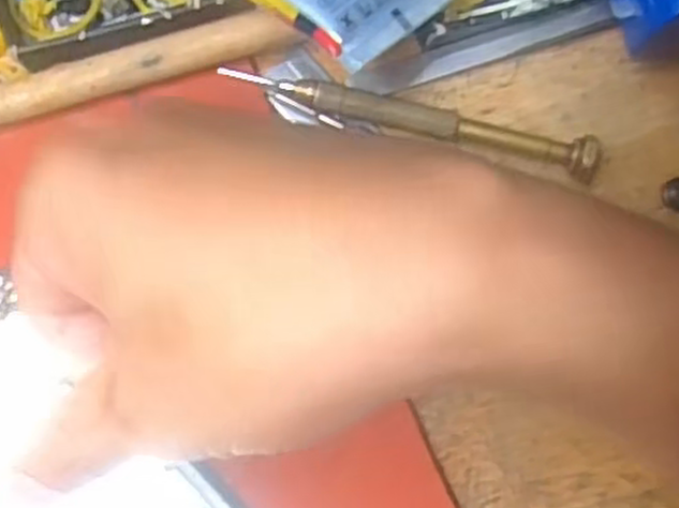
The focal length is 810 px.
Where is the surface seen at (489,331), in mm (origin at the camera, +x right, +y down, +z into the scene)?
(26, 14, 140)

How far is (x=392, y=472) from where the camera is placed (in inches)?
9.01

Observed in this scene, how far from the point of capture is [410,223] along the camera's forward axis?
0.142 metres

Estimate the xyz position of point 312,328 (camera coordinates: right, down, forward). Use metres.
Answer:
(-0.005, 0.013, 0.142)

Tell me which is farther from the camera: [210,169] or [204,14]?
[204,14]

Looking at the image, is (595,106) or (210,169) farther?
(595,106)

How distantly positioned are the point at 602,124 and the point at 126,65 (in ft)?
0.473

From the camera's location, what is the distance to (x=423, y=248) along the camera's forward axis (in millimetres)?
140

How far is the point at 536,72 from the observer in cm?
25.3

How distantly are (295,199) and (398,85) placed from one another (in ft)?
0.370

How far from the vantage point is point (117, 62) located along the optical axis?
9.16 inches

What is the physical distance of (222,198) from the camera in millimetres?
152

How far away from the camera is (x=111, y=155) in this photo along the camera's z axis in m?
0.161

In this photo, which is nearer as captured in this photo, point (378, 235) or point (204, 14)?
point (378, 235)

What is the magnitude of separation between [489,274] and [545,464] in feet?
0.388

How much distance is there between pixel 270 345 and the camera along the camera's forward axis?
14.3 centimetres

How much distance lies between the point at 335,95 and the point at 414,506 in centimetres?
12.1

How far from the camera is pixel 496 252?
0.139 m

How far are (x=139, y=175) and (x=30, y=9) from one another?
11.5cm

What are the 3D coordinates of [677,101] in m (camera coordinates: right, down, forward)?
(0.106, -0.048, 0.251)
